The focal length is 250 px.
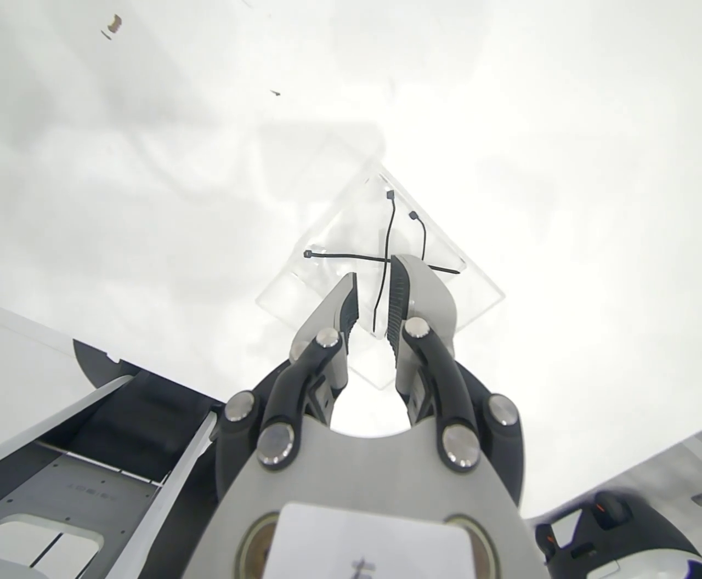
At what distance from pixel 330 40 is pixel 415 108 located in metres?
0.051

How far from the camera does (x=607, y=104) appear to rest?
0.127 m

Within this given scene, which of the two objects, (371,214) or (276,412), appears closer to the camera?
(276,412)

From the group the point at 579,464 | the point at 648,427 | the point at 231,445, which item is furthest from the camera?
the point at 579,464

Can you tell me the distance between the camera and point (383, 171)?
141 mm

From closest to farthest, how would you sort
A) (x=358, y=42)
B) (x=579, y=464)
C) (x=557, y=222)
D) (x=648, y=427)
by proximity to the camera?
1. (x=358, y=42)
2. (x=557, y=222)
3. (x=648, y=427)
4. (x=579, y=464)

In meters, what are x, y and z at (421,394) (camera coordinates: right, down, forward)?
(0.015, 0.039, 0.077)

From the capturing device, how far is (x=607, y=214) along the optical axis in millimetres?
149

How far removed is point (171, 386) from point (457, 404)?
0.685 metres

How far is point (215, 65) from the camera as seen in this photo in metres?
0.122

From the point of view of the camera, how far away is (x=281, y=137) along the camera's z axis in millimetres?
134

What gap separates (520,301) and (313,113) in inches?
7.07

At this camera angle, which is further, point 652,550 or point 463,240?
point 652,550

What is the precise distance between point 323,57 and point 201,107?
70 millimetres

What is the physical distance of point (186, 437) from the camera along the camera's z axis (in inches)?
20.55

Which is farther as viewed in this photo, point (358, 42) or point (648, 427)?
point (648, 427)

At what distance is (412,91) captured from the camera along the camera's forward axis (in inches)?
4.94

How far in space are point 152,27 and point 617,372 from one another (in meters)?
0.374

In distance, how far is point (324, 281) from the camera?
16.9cm

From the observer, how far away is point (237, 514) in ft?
0.161

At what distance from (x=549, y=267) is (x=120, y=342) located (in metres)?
0.323

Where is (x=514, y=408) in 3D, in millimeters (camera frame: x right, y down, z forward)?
(40, 39, 69)

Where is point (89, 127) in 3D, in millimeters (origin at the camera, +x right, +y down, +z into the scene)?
(-155, -79, 133)
